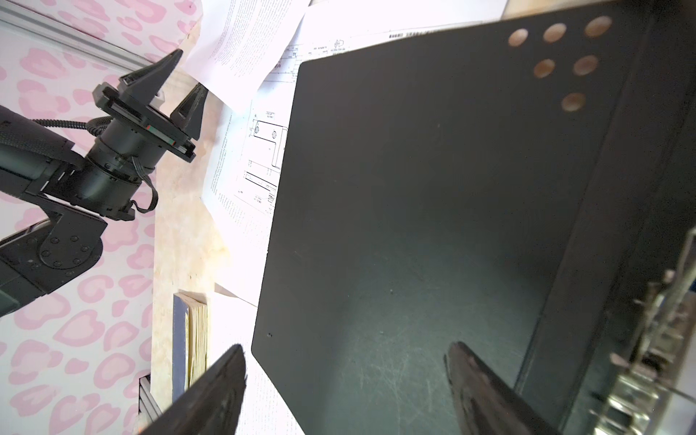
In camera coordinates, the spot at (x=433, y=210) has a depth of 15.4 centimetres.
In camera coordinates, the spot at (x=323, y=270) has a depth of 21.4 centimetres.
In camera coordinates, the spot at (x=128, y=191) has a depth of 30.0 centimetres.
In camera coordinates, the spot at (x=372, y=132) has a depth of 18.5 centimetres.
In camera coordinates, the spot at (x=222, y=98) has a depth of 33.6 centimetres.
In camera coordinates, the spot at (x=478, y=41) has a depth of 14.0 centimetres.
